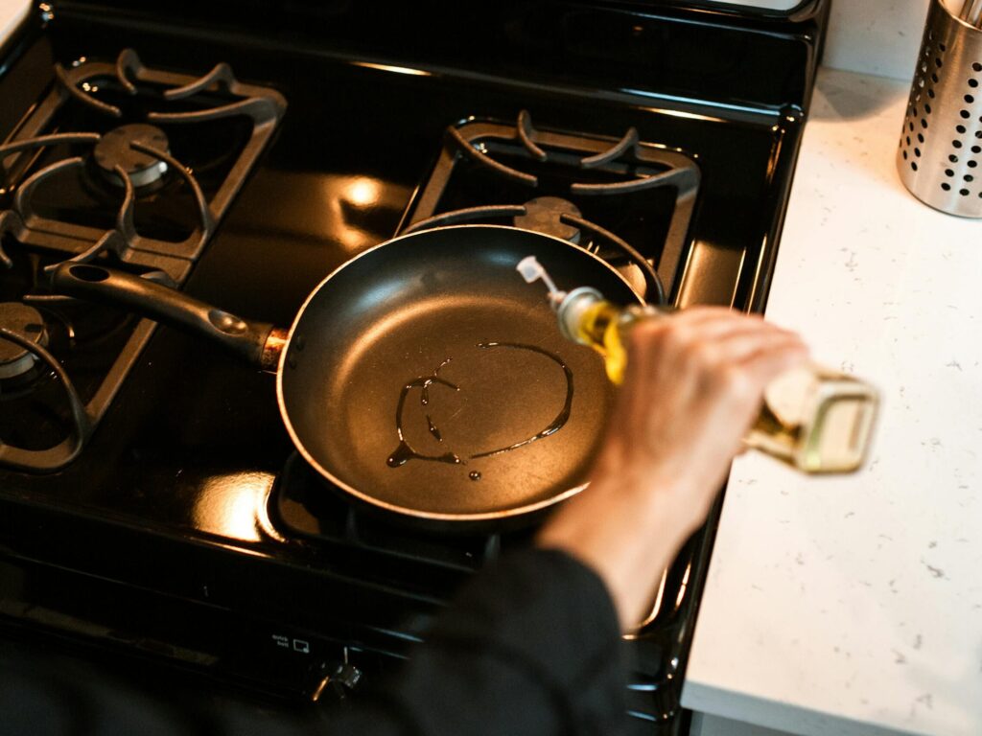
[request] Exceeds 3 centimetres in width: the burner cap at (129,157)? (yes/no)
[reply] Yes.
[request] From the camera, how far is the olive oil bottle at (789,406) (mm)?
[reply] Approx. 1022 millimetres.
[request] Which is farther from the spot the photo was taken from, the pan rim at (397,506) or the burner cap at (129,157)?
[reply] The burner cap.
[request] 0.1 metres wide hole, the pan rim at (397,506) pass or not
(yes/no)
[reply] No.
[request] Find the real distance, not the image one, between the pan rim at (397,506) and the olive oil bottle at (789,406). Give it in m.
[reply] Approx. 0.288 metres.
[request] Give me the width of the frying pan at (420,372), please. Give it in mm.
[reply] Approx. 218 millimetres.
